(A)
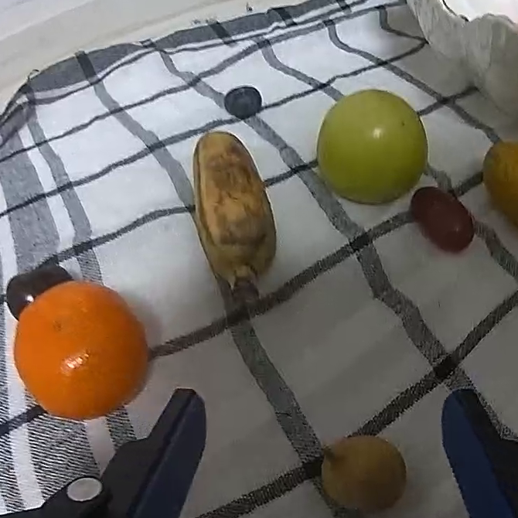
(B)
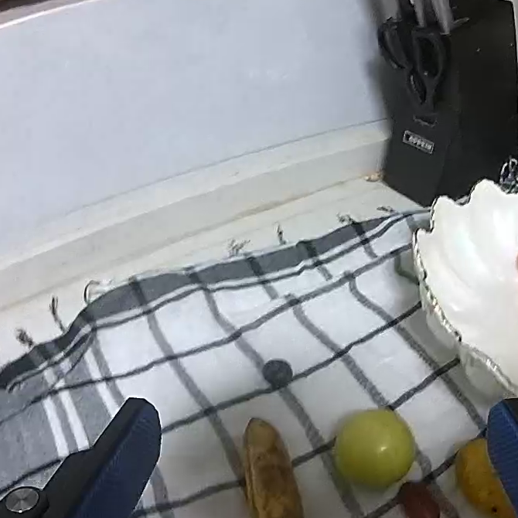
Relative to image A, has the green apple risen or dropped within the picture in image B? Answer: dropped
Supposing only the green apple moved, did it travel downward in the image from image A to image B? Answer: yes
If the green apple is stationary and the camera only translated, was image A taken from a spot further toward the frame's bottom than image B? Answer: yes
